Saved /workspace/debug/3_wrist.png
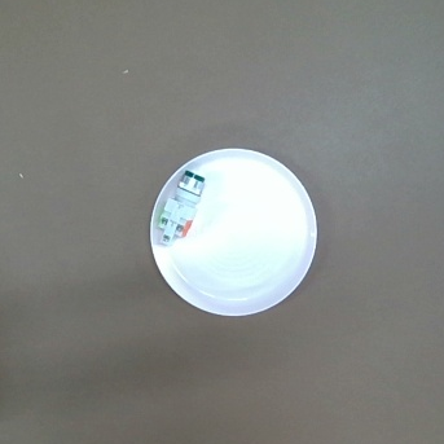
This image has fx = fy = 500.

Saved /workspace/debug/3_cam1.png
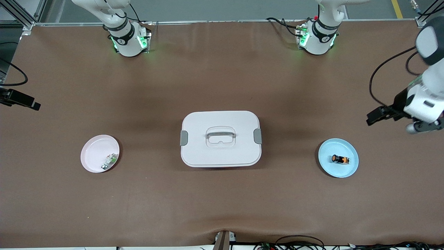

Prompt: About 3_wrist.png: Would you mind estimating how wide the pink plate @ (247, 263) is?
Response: 18.4 centimeters

